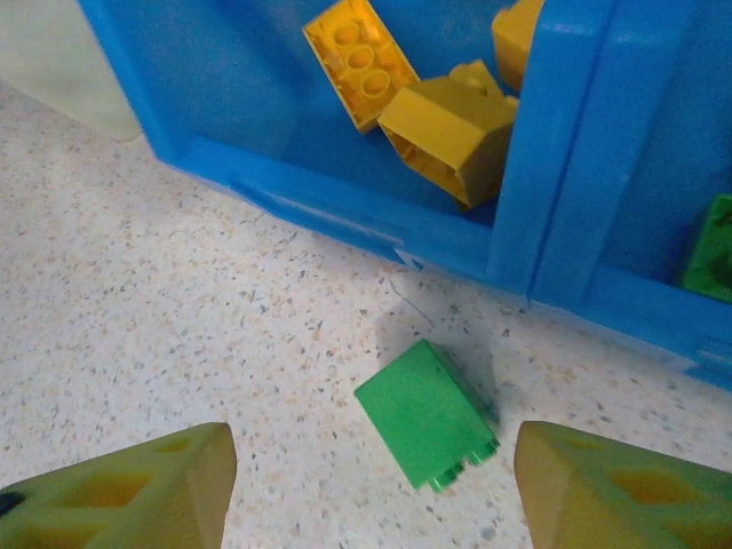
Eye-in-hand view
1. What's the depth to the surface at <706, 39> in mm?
165 mm.
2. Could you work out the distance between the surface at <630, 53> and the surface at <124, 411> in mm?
255 mm.
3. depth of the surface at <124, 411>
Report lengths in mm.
231 mm.
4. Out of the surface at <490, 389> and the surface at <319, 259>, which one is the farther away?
The surface at <319, 259>.
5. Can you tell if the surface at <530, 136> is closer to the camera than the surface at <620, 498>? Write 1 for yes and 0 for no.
0
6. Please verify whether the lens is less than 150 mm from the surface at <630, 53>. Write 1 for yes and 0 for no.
1
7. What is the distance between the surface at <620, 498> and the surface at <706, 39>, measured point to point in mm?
183 mm.
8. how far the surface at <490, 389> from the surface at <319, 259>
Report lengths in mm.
94 mm.
